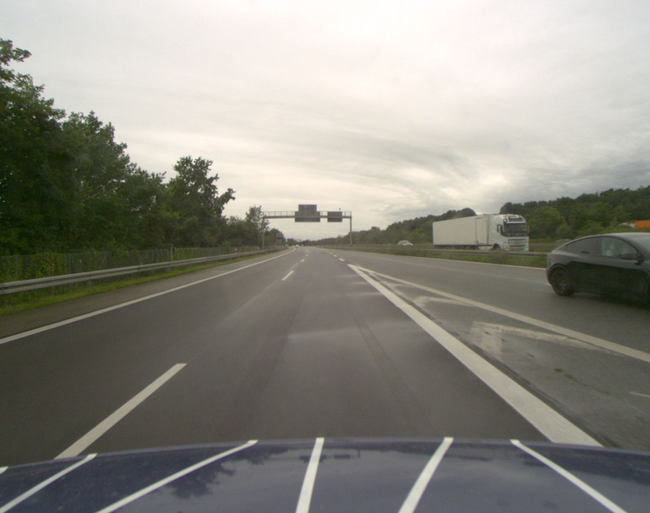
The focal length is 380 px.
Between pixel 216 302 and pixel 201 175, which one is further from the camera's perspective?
pixel 201 175

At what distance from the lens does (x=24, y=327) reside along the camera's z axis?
8762 mm

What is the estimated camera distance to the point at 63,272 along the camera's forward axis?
15.5 metres

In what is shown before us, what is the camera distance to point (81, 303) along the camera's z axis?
489 inches

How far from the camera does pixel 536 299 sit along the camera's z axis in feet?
31.8

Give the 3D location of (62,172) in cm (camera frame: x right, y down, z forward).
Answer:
(-1231, -392, 1757)

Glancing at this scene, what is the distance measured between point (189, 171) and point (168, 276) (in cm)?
2438

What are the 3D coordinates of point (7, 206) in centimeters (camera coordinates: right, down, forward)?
(-1329, -208, 1570)

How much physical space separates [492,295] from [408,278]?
5342 mm

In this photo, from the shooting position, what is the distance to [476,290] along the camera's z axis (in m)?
11.7

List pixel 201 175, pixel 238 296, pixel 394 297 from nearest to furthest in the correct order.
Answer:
pixel 394 297
pixel 238 296
pixel 201 175

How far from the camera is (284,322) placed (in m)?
8.36

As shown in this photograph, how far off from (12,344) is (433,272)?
15.8m

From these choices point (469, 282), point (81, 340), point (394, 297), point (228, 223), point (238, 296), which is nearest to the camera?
point (81, 340)

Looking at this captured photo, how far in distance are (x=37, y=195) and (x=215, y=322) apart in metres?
13.5

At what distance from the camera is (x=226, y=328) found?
7.95 meters

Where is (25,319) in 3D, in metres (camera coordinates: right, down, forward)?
(-7.94, 1.66, 10.00)

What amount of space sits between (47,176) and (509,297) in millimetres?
18845

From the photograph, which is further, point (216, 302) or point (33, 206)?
point (33, 206)

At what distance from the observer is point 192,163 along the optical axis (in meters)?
42.2

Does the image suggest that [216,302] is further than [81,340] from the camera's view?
Yes

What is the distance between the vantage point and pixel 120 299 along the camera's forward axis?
1310cm

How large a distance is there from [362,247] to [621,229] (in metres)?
36.2
